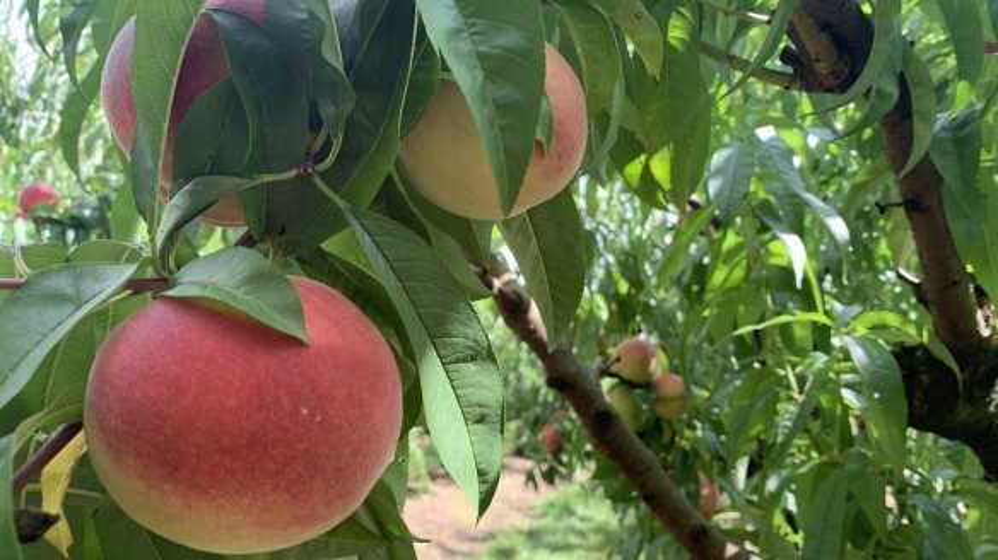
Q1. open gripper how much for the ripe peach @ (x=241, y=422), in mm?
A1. Roughly 72 millimetres.

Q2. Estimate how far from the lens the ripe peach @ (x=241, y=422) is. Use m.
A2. Maybe 0.311 metres.

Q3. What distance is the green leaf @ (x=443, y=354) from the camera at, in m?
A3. I'd say 0.356 metres.

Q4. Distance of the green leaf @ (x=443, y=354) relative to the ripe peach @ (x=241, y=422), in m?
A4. Somewhere around 0.065 metres.

